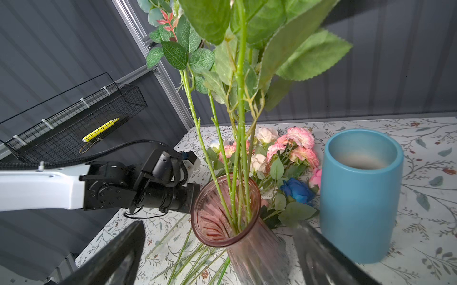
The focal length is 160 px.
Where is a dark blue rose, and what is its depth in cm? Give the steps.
Pixel: (296, 190)
Endpoints: (293, 198), (302, 182)
Size in pixels = √((302 - 293)² + (198 - 182)²) = 18 px
Actual size ≈ 4.2 cm
Distance = focal length · actual size / size in pixels = 160 · 4.2 / 18 = 37.3 cm
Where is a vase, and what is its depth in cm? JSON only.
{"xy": [259, 252], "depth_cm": 23.6}
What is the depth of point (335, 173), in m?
0.20
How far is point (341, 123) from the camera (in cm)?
52.6
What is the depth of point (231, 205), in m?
0.22
